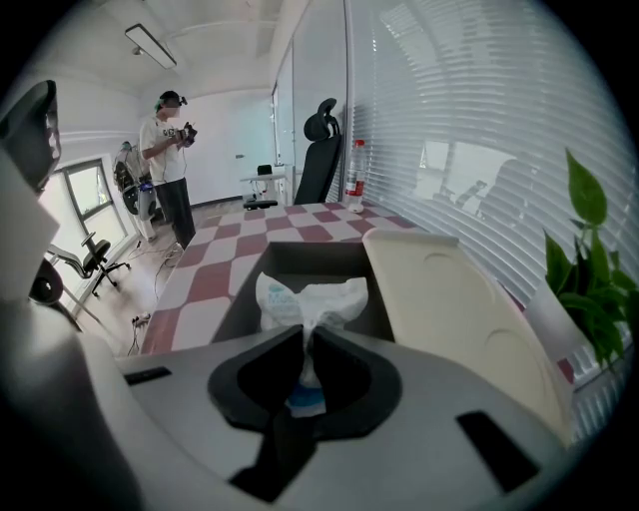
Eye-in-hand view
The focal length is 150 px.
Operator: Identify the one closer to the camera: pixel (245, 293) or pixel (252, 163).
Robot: pixel (245, 293)
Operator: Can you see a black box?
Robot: yes
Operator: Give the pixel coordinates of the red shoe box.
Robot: red shoe box not visible
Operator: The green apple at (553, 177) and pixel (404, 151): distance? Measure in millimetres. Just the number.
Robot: no green apple visible
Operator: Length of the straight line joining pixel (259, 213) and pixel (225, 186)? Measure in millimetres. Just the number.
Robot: 3554
